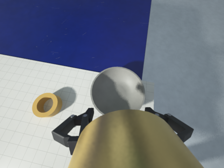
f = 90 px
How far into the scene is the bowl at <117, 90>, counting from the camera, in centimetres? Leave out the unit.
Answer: 20.4
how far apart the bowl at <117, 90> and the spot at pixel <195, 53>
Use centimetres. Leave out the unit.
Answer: 137.2
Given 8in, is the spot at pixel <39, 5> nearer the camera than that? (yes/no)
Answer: no
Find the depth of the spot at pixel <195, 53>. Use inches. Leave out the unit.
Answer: 41.5
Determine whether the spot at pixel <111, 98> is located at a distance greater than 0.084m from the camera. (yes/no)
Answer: yes
